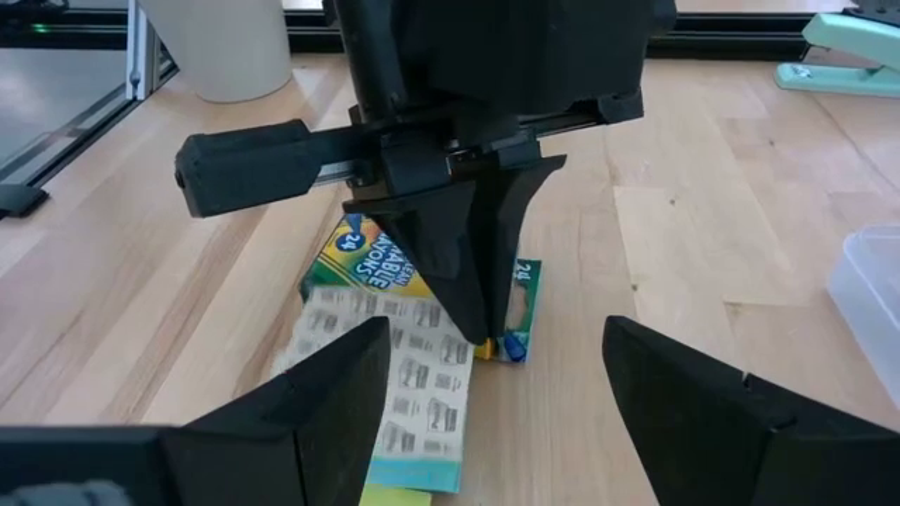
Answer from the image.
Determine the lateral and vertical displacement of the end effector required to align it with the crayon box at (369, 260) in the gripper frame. left: 52 millimeters / down: 27 millimeters
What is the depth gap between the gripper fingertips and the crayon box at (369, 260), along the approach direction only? 118 millimeters
